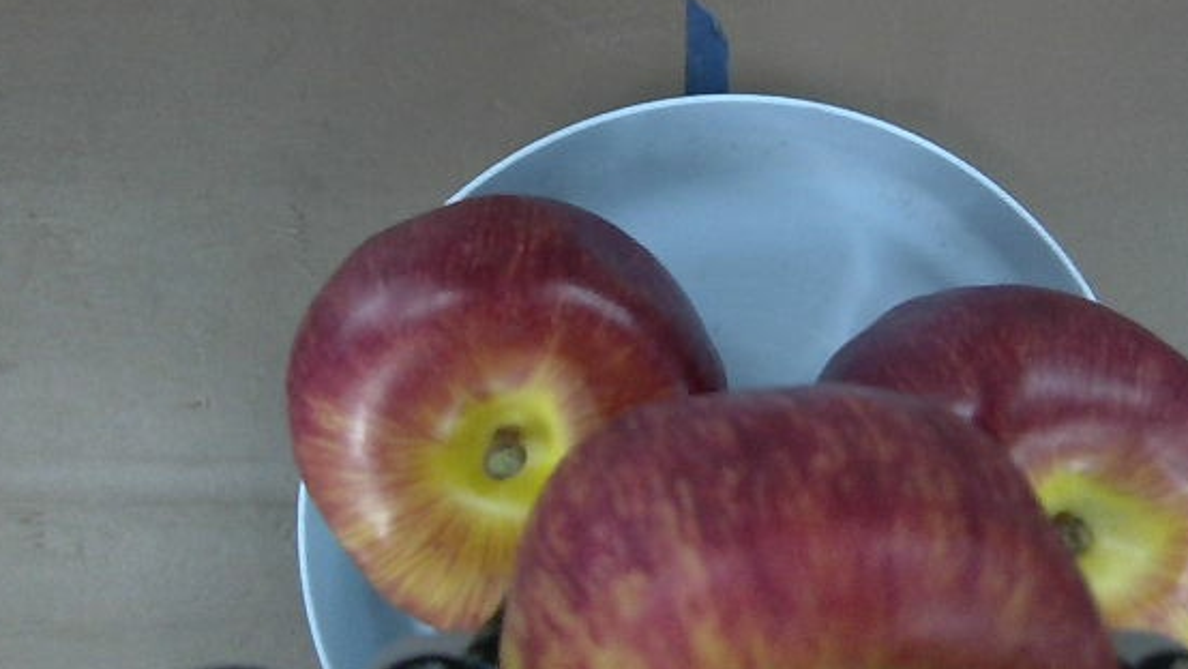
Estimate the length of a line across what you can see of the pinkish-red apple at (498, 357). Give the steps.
Actual size ≈ 6.8 cm
Opposite edges: (328, 524), (625, 233)
Size in pixels = √((625 − 328)² + (524 − 233)²) = 416 px
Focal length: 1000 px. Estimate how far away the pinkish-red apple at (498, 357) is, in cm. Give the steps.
Depth = focal length × actual size / size in pixels = 1000 × 6.8 / 416 = 16.3 cm
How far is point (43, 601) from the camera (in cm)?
22.6
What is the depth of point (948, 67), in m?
0.230
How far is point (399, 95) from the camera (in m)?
0.225
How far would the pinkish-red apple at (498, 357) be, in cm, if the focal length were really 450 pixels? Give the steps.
Depth = focal length × actual size / size in pixels = 450 × 6.8 / 416 = 7.4 cm
